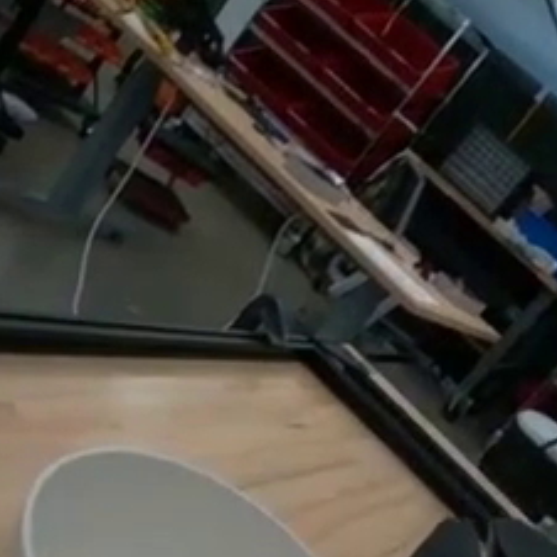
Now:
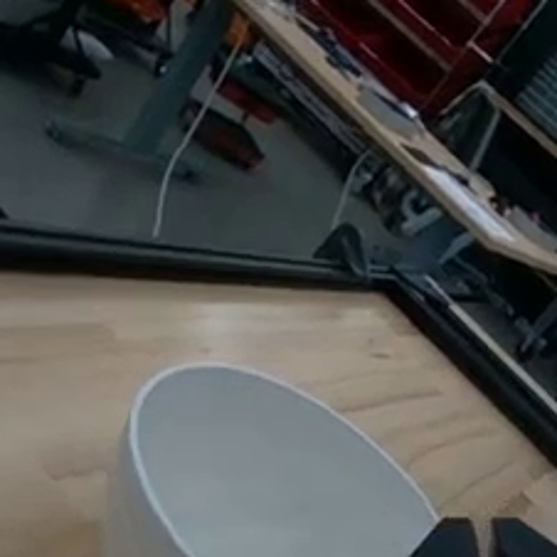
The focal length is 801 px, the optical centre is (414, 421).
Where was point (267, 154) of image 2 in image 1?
[193, 215]
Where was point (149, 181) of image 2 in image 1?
[71, 241]
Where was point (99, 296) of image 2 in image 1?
[4, 374]
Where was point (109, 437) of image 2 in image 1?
[6, 522]
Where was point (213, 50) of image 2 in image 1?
[141, 113]
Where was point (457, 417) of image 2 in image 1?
[372, 487]
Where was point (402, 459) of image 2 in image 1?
[316, 531]
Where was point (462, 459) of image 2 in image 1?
[375, 530]
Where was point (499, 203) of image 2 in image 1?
[423, 268]
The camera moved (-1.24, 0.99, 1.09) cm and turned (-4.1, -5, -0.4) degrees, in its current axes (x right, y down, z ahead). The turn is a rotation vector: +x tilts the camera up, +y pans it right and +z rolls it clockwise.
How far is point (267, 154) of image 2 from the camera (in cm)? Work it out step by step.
Same point in image 1: (193, 215)
Lens distortion: small
Corrected for the turn = (193, 215) rotated by (4.1, 5, 0.4) degrees = (264, 156)
Shift in x = 264 - 267 = -3 px, too small to triangulate
Estimated depth ~ 429.0 cm
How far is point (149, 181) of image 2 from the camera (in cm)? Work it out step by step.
Same point in image 1: (71, 241)
Lens distortion: small
Corrected for the turn = (71, 241) rotated by (4.1, 5, 0.4) degrees = (147, 185)
Shift in y = 185 - 181 = 4 px, too small to triangulate
Estimated depth ~ 302.7 cm
